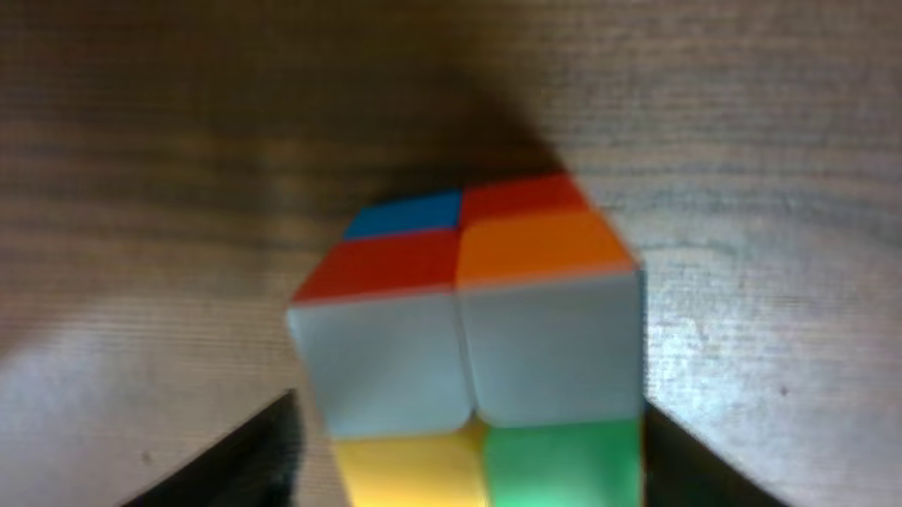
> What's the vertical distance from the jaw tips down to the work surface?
3.2cm
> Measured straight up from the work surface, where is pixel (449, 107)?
0.0cm
